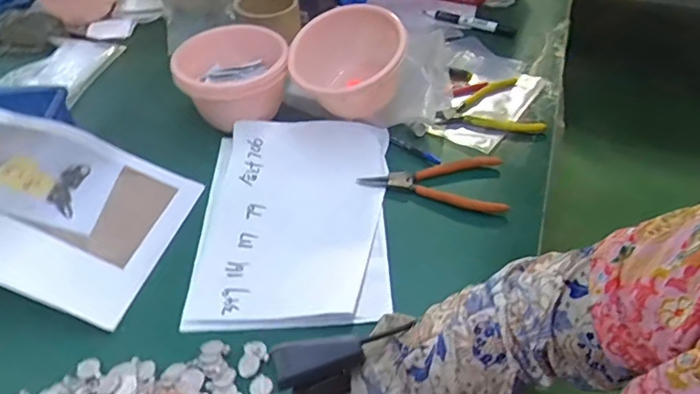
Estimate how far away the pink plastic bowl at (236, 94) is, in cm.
71.8
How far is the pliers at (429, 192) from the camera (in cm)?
64.0
